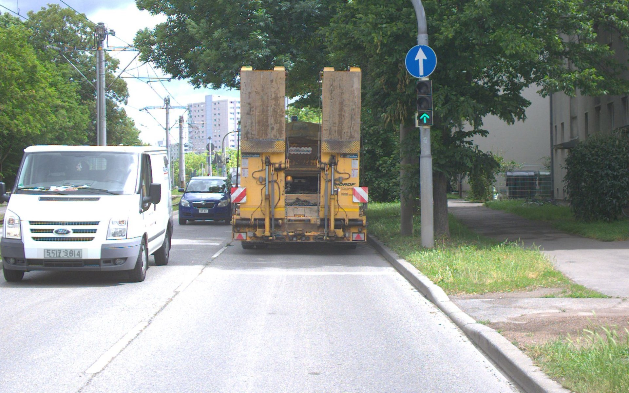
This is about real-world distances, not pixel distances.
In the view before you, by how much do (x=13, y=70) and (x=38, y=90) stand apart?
142 inches

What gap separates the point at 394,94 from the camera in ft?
71.1

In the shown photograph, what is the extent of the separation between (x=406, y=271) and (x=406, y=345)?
755 centimetres

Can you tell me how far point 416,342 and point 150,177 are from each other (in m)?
7.28

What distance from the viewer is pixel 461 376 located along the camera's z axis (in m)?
8.70

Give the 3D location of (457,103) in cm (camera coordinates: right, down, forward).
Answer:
(276, -166, 2125)

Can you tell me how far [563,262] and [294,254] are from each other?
17.0 ft

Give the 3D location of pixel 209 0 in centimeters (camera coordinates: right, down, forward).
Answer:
(-263, -488, 2872)

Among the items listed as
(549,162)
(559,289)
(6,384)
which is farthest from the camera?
(549,162)

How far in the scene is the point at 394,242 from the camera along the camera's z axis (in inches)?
901

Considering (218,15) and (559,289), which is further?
(218,15)

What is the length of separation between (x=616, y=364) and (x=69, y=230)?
31.6ft

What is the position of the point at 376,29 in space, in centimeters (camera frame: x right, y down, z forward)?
(121, -307, 2134)

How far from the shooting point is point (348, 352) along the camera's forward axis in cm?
977

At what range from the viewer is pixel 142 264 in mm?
15628

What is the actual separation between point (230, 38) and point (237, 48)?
1.30ft

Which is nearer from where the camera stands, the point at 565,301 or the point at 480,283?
the point at 565,301

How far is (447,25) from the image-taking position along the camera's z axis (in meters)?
20.5

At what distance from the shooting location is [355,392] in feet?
26.5

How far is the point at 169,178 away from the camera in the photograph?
58.9 ft

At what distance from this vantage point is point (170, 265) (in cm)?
1884

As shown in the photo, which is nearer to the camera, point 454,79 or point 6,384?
point 6,384

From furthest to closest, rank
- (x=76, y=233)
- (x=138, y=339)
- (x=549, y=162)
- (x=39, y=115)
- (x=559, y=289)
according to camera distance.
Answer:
(x=39, y=115)
(x=549, y=162)
(x=76, y=233)
(x=559, y=289)
(x=138, y=339)
